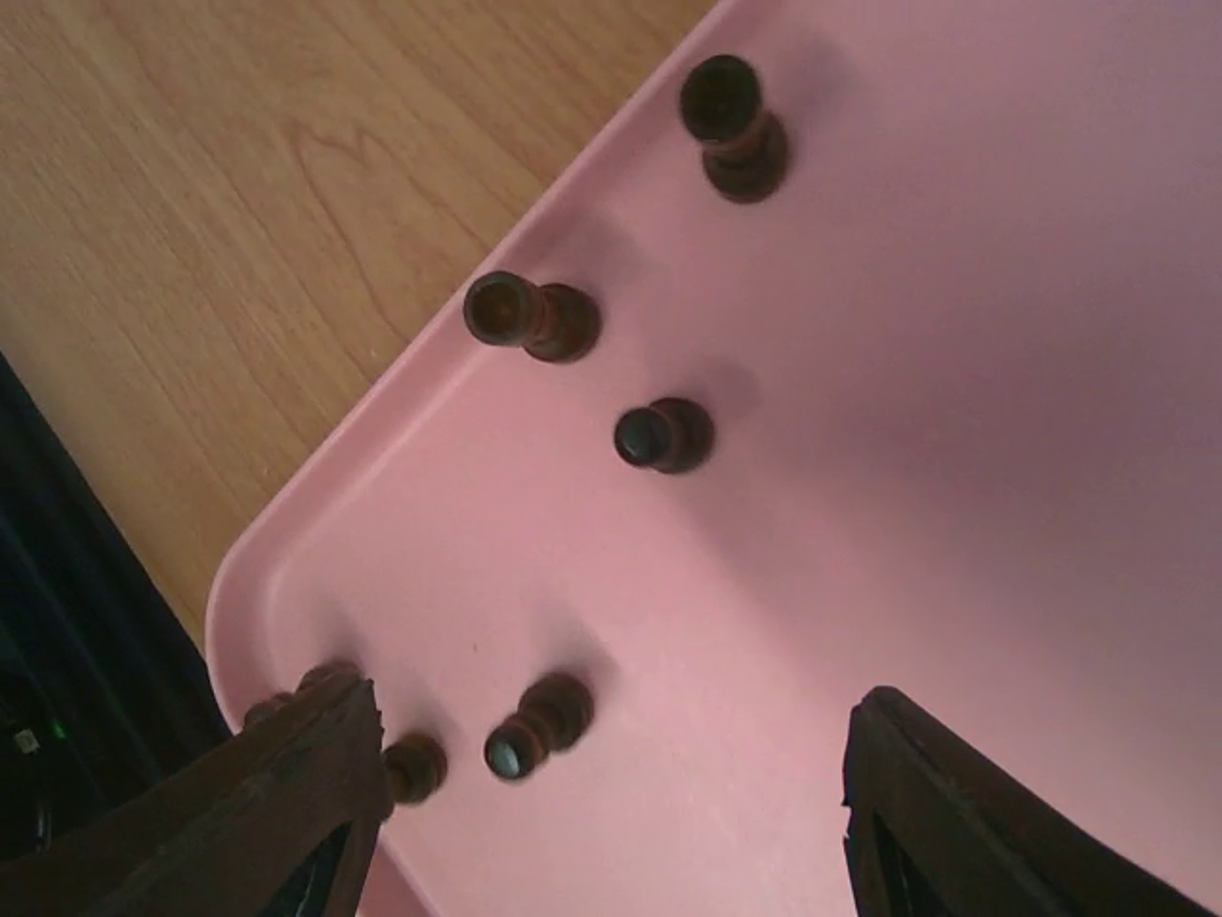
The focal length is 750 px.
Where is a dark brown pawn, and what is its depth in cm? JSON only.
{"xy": [722, 113], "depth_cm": 11.7}
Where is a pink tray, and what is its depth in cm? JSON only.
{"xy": [948, 348], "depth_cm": 13.5}
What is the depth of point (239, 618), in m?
0.185
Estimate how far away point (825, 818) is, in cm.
14.5
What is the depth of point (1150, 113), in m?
0.123
